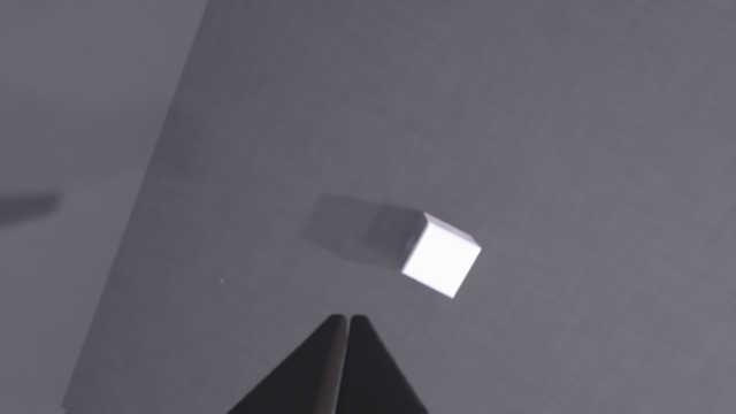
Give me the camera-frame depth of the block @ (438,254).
21.9 cm.
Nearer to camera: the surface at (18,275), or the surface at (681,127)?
The surface at (18,275).
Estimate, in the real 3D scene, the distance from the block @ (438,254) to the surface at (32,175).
21.0 cm.
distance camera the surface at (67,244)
21.8 cm.
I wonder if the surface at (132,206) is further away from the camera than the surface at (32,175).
Yes.
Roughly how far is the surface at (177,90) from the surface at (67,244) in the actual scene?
11.6 cm.
